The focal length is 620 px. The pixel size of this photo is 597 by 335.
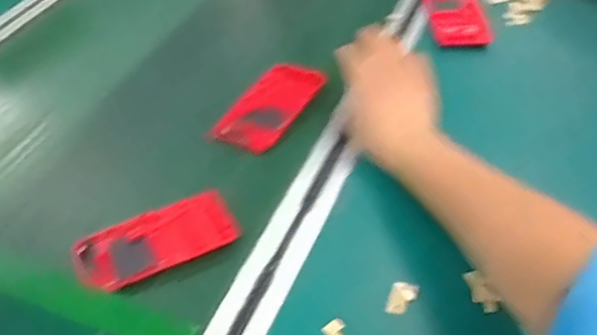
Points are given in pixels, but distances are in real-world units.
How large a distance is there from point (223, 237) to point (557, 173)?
1.709 feet

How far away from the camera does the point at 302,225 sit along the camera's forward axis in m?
0.510

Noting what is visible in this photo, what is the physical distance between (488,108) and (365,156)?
0.314m

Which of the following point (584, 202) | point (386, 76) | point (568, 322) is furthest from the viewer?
point (584, 202)

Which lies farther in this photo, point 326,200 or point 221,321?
point 326,200

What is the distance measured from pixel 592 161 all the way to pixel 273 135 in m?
0.437

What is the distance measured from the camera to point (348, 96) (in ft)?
1.901

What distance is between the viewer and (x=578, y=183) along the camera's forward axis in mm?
817

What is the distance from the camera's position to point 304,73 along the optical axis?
625 millimetres

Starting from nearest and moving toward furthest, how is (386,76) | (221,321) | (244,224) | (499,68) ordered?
(221,321)
(244,224)
(386,76)
(499,68)

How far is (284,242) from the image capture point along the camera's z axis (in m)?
0.495

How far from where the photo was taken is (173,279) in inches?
18.94

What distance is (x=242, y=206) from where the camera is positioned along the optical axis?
535 millimetres

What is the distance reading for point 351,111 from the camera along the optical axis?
1.877 feet

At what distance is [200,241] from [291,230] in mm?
73

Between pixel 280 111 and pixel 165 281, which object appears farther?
pixel 280 111

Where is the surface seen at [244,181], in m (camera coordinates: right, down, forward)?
(-0.049, 0.013, 0.559)

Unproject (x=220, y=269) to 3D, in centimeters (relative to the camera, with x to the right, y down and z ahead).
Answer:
(-6.1, 8.1, 49.3)

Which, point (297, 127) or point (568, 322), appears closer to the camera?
point (568, 322)

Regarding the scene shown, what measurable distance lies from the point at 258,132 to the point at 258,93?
1.76 inches

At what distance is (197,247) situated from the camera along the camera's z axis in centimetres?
48.6

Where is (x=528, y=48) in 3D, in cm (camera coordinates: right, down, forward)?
(26.5, -13.7, 72.0)

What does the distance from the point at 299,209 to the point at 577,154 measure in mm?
447
